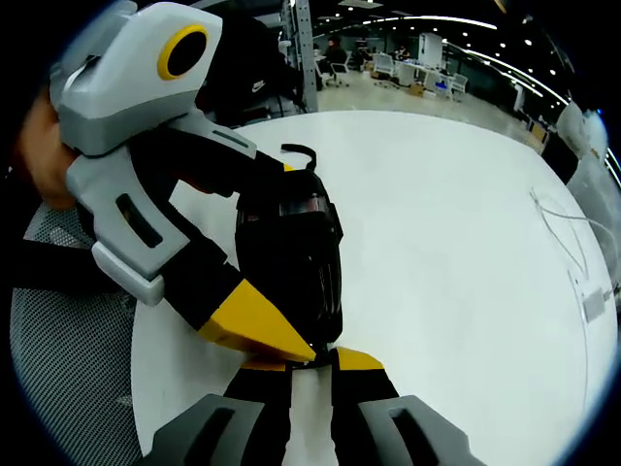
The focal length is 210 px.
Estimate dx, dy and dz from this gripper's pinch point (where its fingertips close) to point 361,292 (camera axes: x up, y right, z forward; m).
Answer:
(0.028, 0.031, 0.019)

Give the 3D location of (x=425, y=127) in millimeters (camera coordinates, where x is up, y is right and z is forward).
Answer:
(236, 223, 314)

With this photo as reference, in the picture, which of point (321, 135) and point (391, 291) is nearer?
point (391, 291)

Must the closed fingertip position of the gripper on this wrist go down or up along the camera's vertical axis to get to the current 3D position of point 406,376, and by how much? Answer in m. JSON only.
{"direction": "down", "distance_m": 0.025}

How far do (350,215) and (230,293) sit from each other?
0.142 metres

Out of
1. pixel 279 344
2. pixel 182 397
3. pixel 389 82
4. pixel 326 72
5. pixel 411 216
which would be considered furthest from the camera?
pixel 389 82

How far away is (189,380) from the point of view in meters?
0.109

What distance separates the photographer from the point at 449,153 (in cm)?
25.5

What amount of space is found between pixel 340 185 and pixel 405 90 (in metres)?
3.892

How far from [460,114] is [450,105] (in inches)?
15.06

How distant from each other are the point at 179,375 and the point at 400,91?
3.956m

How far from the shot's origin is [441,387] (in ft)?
0.318

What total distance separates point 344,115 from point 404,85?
3774 mm

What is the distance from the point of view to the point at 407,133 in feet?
0.948

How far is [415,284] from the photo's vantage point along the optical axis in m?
0.144

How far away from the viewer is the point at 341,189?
0.675 ft

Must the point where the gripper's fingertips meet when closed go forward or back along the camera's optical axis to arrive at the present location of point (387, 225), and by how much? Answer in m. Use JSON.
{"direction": "forward", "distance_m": 0.051}

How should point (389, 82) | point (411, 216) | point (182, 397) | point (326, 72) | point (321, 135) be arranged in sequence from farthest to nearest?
point (389, 82)
point (326, 72)
point (321, 135)
point (411, 216)
point (182, 397)

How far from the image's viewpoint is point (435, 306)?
0.434ft

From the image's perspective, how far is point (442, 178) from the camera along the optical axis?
0.217 m

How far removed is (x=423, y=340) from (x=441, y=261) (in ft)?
0.233

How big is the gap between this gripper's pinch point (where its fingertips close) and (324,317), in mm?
43

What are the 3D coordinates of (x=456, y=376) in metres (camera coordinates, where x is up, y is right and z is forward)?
(-0.094, 0.104, 0.099)

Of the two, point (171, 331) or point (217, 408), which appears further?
point (171, 331)

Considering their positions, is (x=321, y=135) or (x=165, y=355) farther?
(x=321, y=135)

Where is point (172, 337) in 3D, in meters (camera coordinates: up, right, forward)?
(-0.075, -0.116, 0.128)

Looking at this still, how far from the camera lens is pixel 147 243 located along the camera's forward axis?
0.058m
